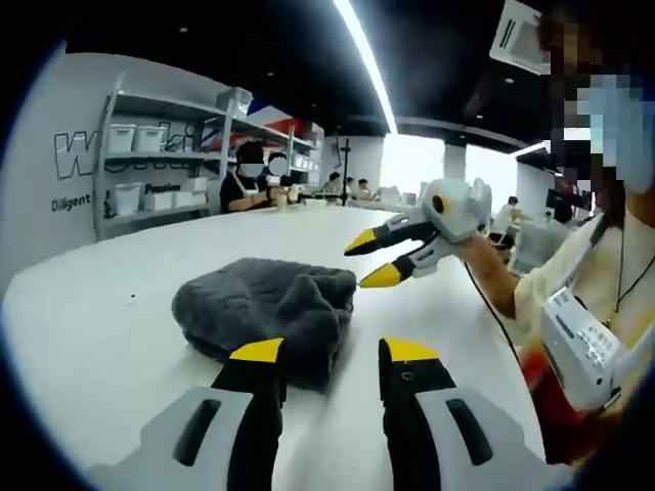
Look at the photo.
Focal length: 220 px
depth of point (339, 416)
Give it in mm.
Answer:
Maybe 144 mm.
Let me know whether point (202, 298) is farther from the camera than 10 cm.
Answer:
Yes.
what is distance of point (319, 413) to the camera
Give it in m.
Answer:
Depth: 0.146 m.
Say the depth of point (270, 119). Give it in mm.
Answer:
It's 3832 mm away.
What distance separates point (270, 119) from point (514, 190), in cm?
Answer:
Close to 665.8 cm.
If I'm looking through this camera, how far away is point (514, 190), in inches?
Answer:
About 175.8 in.
